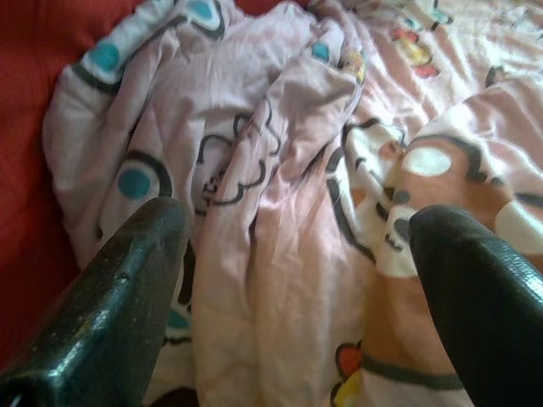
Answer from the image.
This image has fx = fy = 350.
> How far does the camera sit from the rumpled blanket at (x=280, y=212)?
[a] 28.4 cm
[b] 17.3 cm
[a] 28.4 cm
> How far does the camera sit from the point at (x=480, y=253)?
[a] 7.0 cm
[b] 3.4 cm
[a] 7.0 cm
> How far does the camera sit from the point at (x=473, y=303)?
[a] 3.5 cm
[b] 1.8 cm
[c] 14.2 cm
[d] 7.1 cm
[d] 7.1 cm
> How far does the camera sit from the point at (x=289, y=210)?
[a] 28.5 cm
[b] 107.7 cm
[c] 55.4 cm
[a] 28.5 cm
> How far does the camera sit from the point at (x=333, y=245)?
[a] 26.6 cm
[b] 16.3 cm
[a] 26.6 cm
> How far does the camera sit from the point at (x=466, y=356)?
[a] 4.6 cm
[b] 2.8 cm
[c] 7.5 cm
[c] 7.5 cm
